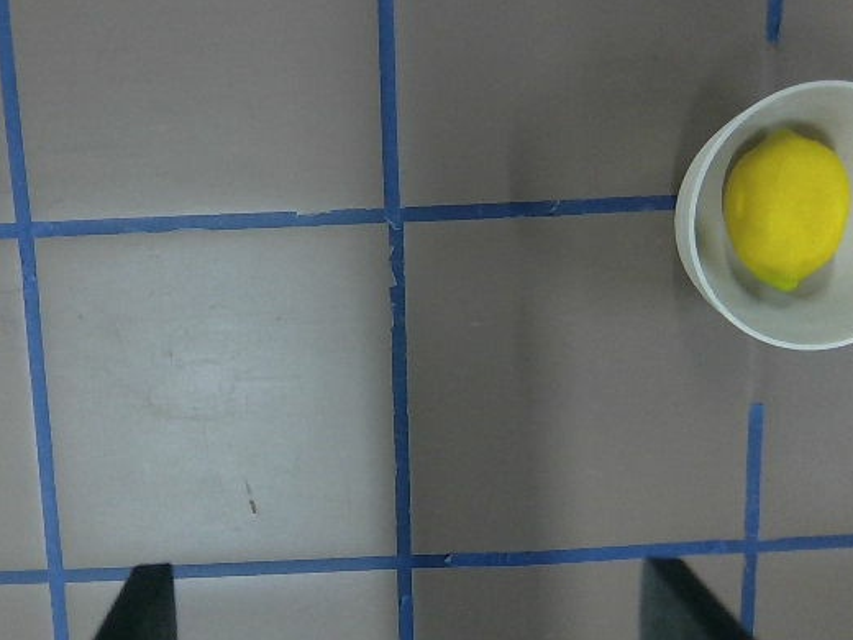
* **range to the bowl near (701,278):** 44 centimetres
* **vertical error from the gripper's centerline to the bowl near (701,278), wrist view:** 4 centimetres up
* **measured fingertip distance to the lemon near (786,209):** 39 centimetres
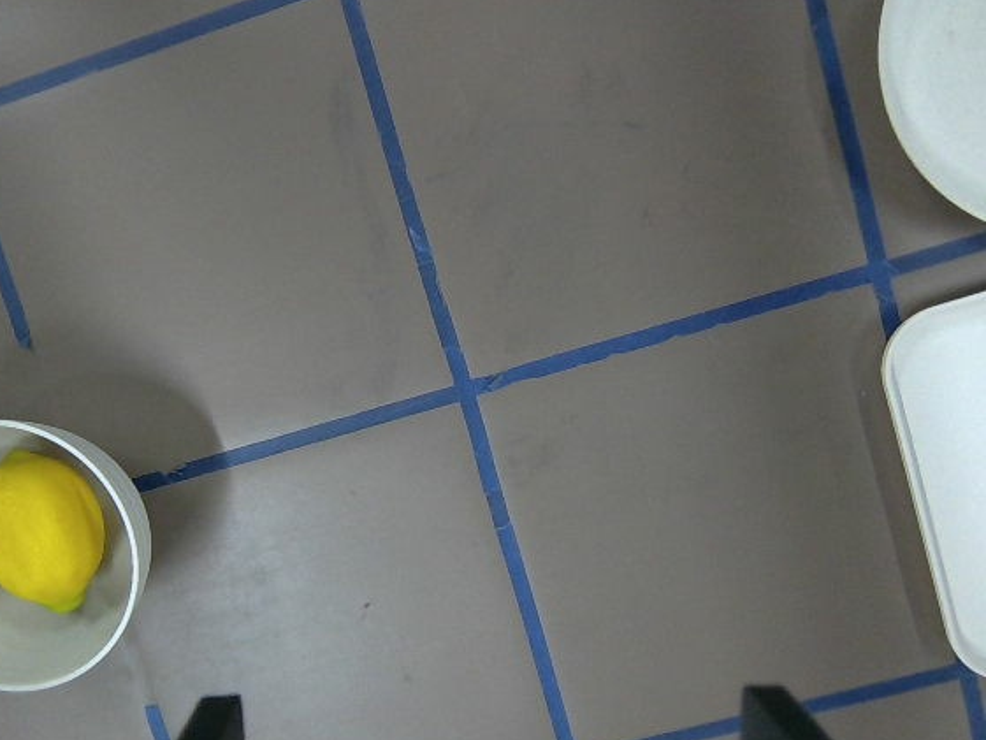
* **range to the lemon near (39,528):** 44 centimetres
